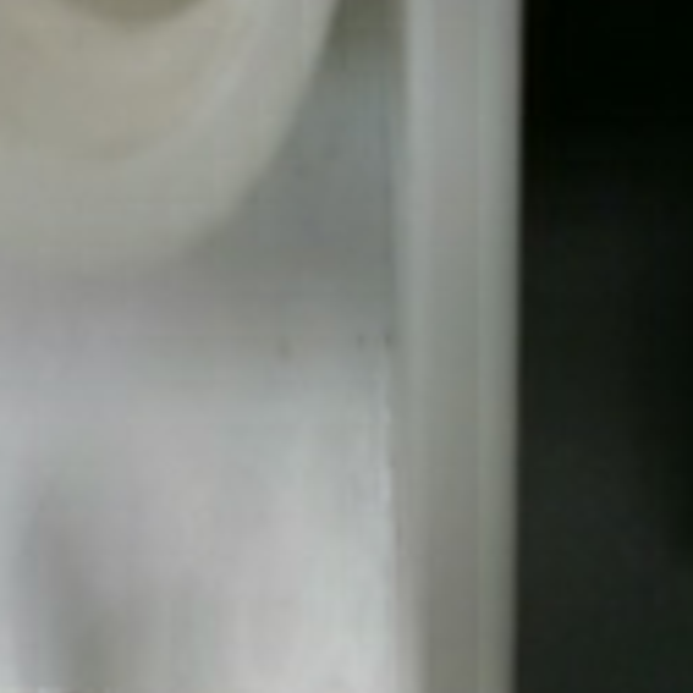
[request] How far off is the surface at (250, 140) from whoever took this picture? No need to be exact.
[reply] 8 cm
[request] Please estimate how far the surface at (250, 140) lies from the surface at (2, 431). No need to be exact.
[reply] 3 cm
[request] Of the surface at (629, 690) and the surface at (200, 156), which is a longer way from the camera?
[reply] the surface at (629, 690)
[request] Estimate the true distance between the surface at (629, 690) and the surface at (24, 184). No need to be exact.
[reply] 7 cm
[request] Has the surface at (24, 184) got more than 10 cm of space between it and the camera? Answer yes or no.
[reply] no
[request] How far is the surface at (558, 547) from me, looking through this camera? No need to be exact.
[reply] 10 cm
